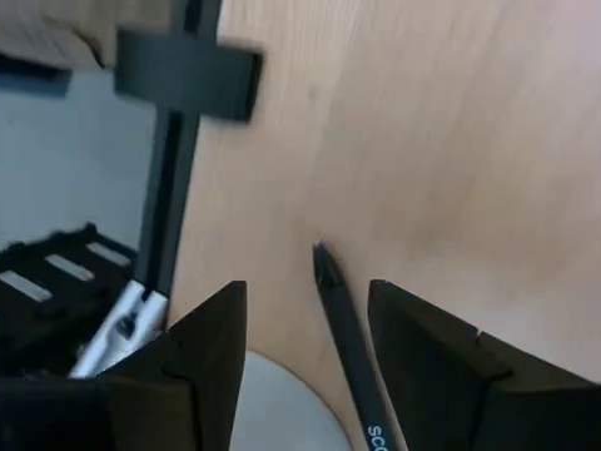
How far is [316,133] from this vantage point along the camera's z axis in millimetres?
128

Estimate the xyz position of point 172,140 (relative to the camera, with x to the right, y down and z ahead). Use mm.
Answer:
(-48, -31, 146)

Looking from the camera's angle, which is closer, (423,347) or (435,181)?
(423,347)

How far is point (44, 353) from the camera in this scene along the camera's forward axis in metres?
0.250

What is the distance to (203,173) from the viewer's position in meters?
0.145

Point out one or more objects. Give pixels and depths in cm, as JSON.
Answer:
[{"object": "dark pen", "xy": [347, 345], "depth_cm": 13.4}]

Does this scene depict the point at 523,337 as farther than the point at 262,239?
No

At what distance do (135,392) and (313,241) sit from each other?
0.330 feet

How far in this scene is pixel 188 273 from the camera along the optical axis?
15.8 cm

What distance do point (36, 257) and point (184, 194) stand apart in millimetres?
244

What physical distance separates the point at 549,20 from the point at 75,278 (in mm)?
328

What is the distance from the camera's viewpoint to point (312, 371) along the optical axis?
148 mm

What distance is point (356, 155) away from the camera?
0.126m

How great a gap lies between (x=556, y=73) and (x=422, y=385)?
0.275 ft

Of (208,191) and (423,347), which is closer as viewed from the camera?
(423,347)

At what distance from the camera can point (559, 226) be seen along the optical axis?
0.369 ft

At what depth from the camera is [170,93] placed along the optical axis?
0.134 metres

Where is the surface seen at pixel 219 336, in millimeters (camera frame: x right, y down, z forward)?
(-15, 20, 72)
